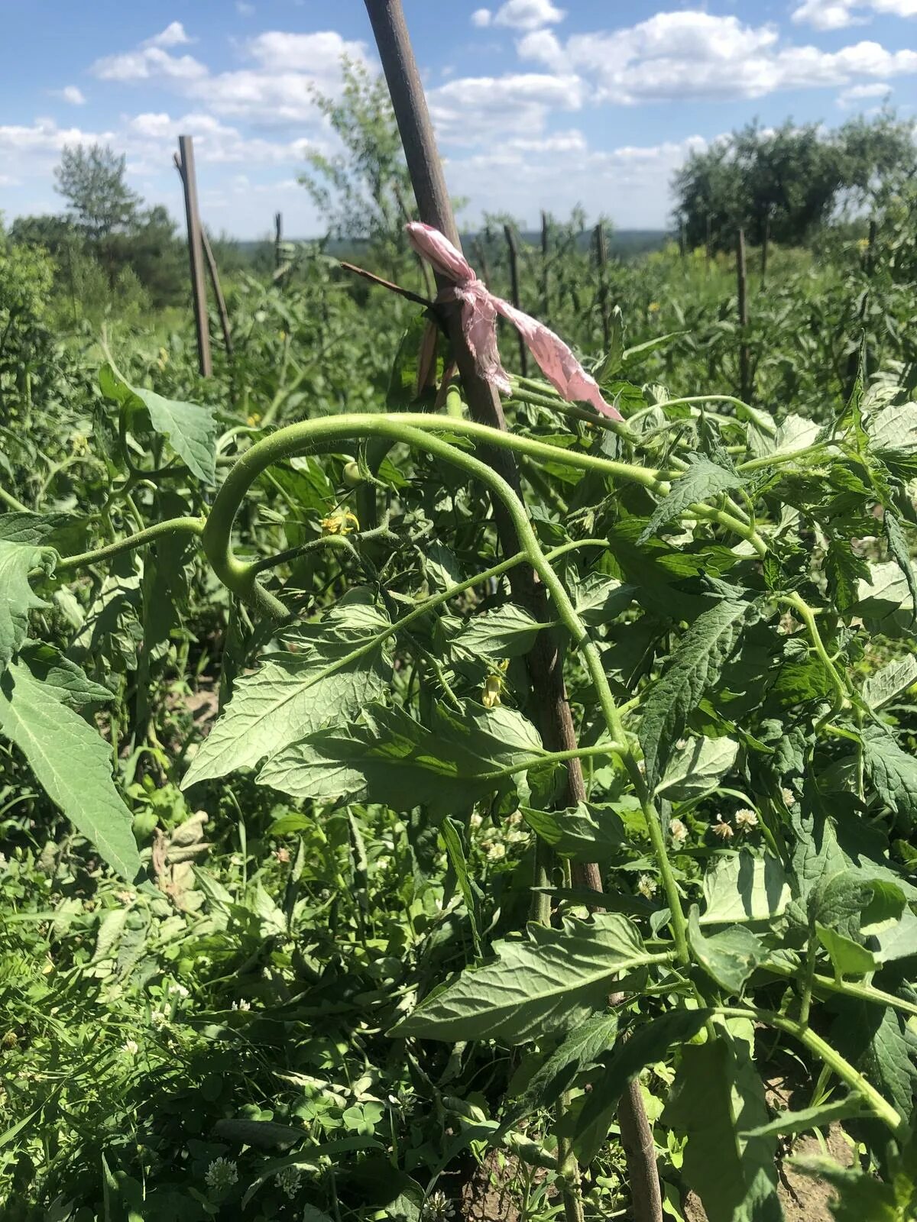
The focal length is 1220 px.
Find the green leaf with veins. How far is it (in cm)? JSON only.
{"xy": [407, 758], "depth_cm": 65.9}
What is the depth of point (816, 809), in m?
0.72
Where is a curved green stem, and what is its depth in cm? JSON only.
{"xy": [516, 516], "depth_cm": 68.4}
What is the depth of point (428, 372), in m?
0.88
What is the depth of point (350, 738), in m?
0.66
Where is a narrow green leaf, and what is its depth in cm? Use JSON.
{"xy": [535, 984], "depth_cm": 58.5}
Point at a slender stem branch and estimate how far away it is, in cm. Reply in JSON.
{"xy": [829, 1060], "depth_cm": 54.3}
